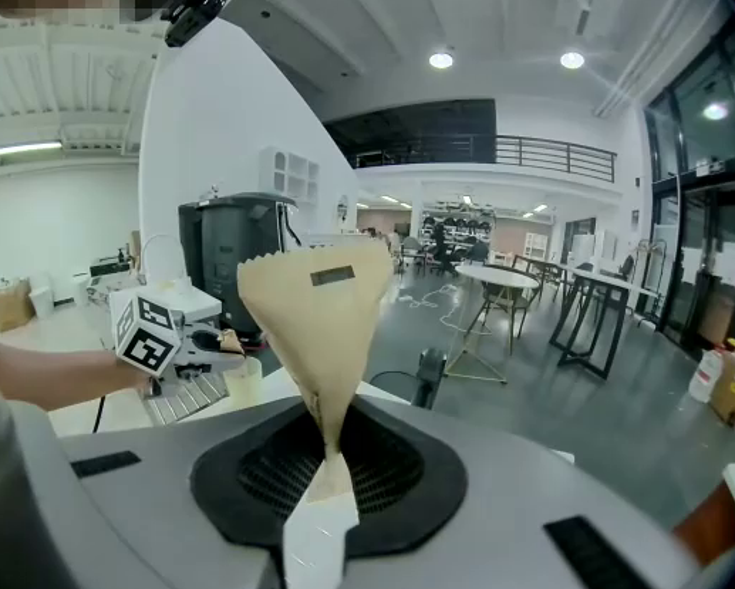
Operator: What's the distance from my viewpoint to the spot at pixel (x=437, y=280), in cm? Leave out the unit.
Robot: 426.2
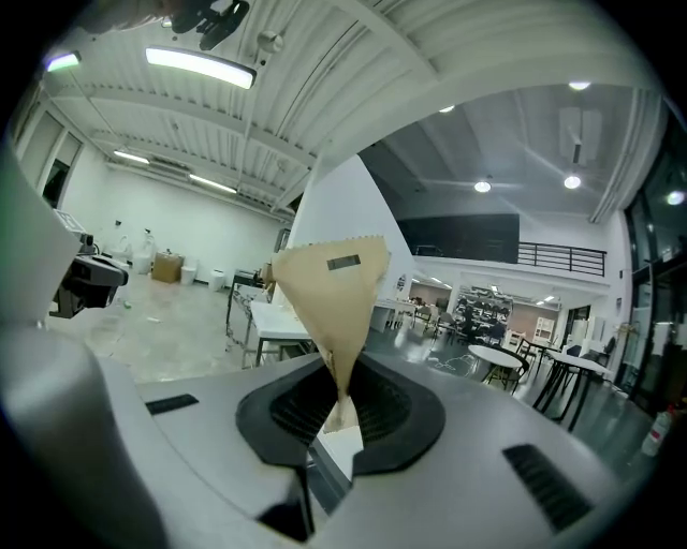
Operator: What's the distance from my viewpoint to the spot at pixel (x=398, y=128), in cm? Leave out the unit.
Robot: 112.1
